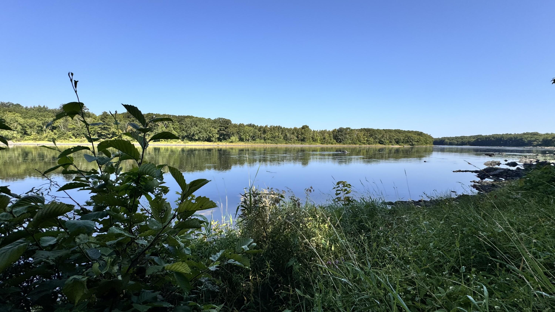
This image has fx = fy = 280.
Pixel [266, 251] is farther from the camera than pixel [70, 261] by 23.3 cm.
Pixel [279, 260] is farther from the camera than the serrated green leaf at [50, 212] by 24.9 cm.
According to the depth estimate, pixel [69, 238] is 56.6 cm from the camera.
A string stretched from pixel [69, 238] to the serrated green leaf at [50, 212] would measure 6.5 cm.
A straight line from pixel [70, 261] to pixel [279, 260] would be 49.9 cm long.
